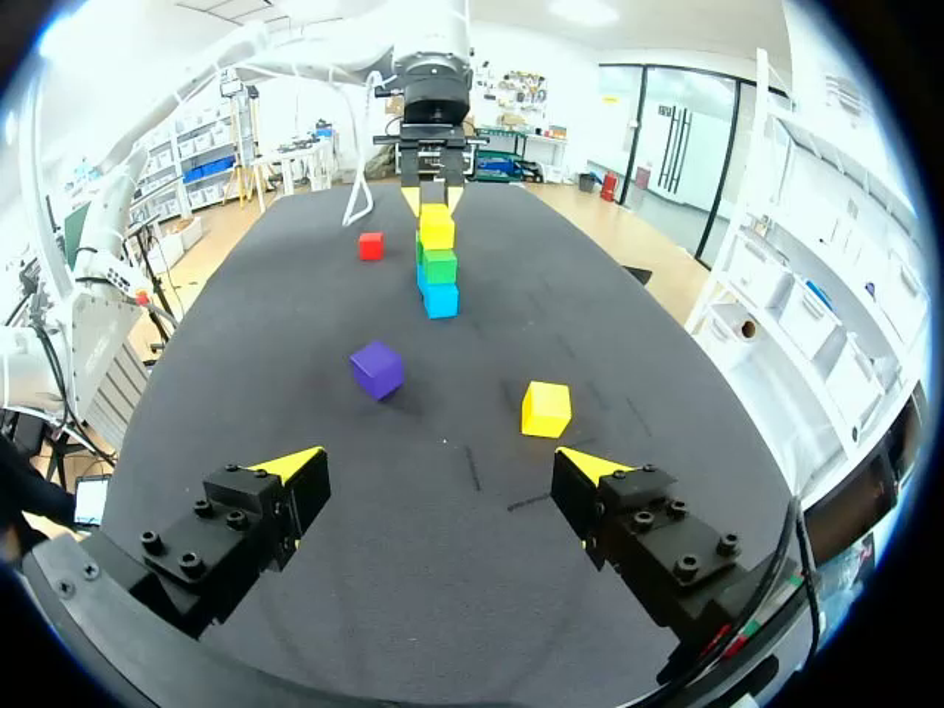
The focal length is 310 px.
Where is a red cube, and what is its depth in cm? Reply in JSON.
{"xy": [372, 242], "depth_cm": 40.1}
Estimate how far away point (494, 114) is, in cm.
334.5
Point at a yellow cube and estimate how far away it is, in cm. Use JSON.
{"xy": [546, 406], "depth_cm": 20.8}
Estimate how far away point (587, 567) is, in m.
0.14
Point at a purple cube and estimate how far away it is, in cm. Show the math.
Position in the image: (378, 365)
Edge pixels: (365, 348), (393, 390)
Span in pixels = √((393 − 365)² + (390 − 348)²) = 50 px
Physical span ≈ 3.9 cm
Depth = focal length × physical span ÷ span in pixels = 310 × 3.9 ÷ 50 = 24.2 cm
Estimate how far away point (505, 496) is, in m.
0.19
